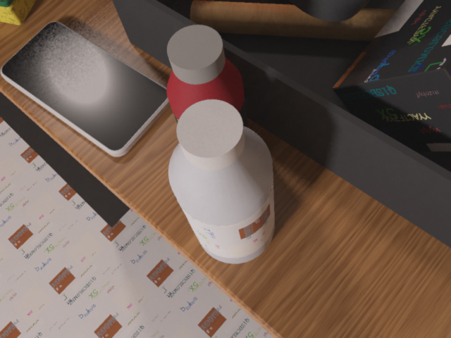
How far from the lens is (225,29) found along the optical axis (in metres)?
0.394

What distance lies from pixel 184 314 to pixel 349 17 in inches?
38.61

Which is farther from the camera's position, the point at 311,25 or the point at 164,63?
the point at 164,63

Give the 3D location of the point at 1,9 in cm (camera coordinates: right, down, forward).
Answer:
(-19.7, -14.0, 42.5)

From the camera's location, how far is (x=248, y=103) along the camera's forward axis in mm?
355

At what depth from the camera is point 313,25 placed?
0.378 meters

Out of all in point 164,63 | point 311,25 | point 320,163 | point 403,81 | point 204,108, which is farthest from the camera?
point 164,63

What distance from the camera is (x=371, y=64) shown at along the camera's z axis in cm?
31.3

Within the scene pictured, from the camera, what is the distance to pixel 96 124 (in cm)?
37.8

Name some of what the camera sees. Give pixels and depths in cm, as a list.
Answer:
- bottle (223, 182): 23.0 cm

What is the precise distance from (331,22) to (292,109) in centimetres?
10.2

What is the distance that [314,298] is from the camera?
314mm

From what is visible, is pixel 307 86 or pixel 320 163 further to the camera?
pixel 307 86

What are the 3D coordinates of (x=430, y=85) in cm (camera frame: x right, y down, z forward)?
(11.1, -4.5, 26.2)

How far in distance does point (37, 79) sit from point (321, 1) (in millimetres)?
237

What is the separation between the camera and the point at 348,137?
11.66 inches

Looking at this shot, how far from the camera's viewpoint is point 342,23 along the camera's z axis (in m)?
0.373

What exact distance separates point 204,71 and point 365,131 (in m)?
0.099
